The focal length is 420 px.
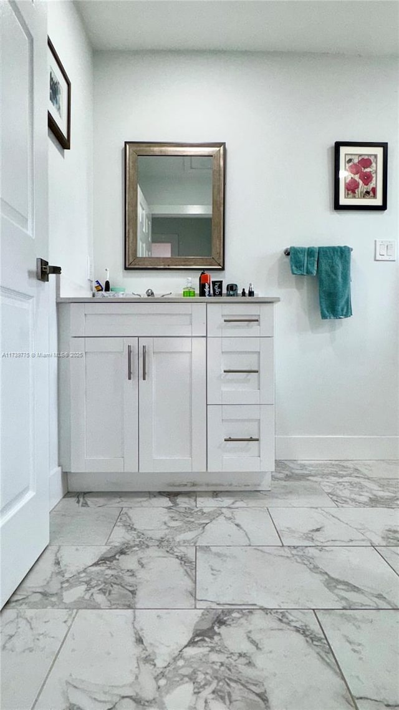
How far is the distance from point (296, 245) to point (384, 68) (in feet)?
3.80

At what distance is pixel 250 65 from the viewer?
242 centimetres

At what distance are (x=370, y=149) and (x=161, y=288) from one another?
1473mm

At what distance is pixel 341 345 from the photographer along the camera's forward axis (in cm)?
250

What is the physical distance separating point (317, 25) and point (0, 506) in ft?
8.82

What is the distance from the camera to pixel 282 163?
2.44 metres

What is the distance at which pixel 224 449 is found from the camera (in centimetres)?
187

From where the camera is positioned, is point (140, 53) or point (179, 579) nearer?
point (179, 579)

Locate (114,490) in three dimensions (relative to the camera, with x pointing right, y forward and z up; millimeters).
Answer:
(-392, 1925, -624)

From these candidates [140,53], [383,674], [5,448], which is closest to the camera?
[383,674]

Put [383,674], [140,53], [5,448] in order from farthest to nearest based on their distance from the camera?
[140,53] > [5,448] > [383,674]

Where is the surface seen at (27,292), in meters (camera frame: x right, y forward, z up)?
(-0.50, 1.22, 0.18)

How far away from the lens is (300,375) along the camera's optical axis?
2.49 meters

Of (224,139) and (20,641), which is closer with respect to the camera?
(20,641)

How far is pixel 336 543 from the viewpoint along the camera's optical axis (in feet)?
4.62

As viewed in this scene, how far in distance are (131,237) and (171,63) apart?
1.02 meters

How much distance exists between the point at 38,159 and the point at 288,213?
1563 millimetres

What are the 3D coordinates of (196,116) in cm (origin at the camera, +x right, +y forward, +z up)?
(-2, 241, 138)

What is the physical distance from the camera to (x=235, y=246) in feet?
8.04

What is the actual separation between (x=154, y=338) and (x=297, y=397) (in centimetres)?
105

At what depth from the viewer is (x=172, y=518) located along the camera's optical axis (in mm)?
1625

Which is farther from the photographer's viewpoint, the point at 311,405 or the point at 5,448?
the point at 311,405

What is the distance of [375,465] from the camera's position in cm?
236
